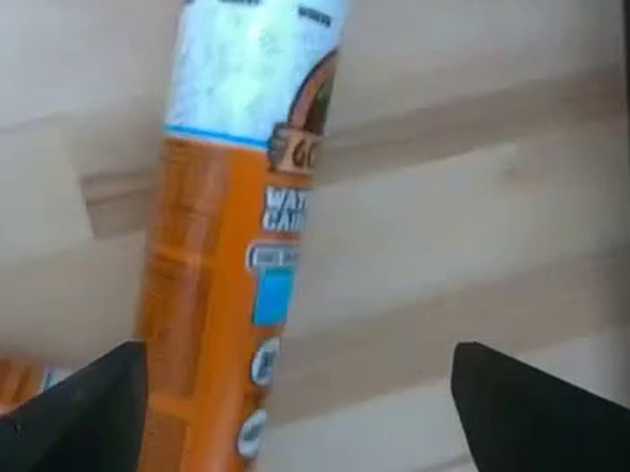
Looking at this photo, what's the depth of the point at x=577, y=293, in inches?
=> Somewhere near 10.0 inches.
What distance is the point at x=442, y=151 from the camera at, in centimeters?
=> 22.6 centimeters, roughly.
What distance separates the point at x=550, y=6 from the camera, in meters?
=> About 0.227 meters from the camera.
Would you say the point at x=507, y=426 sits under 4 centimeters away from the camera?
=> no
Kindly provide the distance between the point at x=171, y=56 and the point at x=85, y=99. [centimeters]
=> ~3.2 centimeters
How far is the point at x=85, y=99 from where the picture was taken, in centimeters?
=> It's roughly 18.7 centimeters from the lens.
